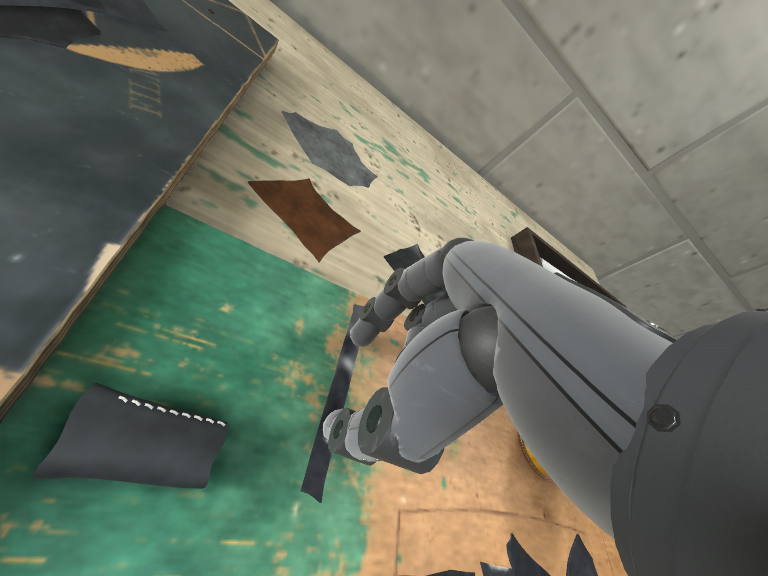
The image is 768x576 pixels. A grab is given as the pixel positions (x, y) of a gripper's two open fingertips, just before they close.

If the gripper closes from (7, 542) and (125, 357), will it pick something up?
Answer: Yes

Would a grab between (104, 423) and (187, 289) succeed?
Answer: No

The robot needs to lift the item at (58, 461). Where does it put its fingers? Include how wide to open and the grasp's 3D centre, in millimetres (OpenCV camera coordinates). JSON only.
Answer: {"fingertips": [[108, 525], [176, 380]], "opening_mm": 48, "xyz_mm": [-88, 58, 118]}

